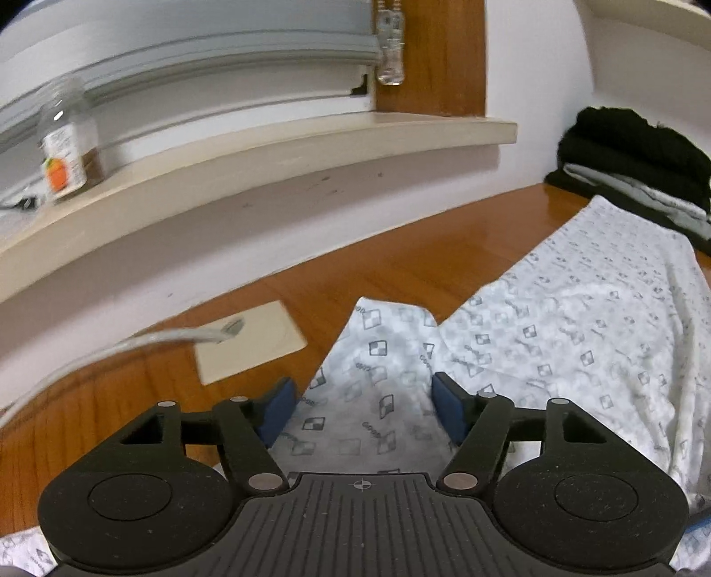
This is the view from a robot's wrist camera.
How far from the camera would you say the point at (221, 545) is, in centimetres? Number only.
4
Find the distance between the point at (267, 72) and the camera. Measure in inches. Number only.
10
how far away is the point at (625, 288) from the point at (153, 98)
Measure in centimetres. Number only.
43
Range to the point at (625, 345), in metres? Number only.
0.16
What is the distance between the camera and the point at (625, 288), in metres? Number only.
0.22
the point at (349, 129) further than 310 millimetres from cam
No
